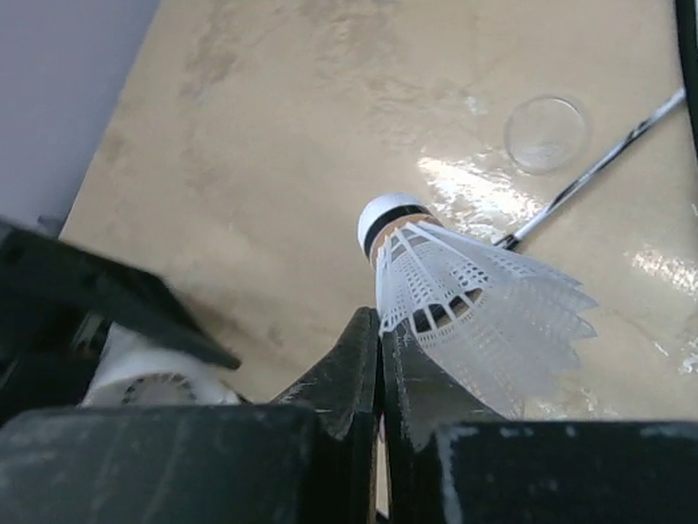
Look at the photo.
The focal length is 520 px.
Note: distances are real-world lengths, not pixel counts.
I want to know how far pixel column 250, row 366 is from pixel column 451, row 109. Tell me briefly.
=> It comes to 31.6 cm.
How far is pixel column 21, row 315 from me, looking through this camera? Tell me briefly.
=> The depth is 24.5 cm.
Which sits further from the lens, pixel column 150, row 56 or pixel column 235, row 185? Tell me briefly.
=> Pixel column 150, row 56, by depth.
